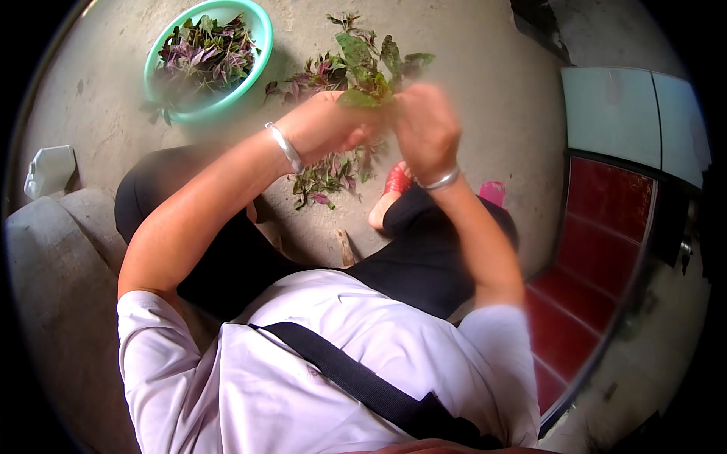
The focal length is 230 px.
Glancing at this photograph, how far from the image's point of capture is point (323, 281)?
0.32 m

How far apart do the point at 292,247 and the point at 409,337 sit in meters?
0.56

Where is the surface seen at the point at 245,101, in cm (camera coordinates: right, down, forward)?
(-31.5, -33.4, 50.8)

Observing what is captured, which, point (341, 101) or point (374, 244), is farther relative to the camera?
point (374, 244)

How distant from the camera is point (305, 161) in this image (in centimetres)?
21.5

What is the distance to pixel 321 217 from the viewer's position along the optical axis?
27.02 inches

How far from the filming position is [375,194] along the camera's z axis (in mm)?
728

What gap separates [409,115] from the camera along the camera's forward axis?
22.3 centimetres

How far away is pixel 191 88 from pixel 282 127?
0.46 metres

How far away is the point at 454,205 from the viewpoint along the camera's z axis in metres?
0.27

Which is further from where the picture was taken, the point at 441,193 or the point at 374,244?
the point at 374,244

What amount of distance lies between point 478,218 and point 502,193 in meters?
0.76

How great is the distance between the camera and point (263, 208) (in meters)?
0.62

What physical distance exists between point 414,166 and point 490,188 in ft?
2.45

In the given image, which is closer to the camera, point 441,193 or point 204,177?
point 204,177

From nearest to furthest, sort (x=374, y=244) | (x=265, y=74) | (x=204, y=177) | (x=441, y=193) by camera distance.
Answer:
(x=204, y=177) → (x=441, y=193) → (x=265, y=74) → (x=374, y=244)

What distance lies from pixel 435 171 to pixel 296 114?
0.524 ft

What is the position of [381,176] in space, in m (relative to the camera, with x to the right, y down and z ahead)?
(0.061, -0.150, 0.719)

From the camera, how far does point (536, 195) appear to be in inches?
40.03

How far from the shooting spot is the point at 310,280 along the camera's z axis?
1.068 feet

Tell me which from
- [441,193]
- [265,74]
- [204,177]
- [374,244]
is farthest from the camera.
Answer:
[374,244]

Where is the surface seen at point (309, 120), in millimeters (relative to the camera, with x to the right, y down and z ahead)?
(-45, -91, 184)

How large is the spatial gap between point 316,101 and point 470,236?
243mm
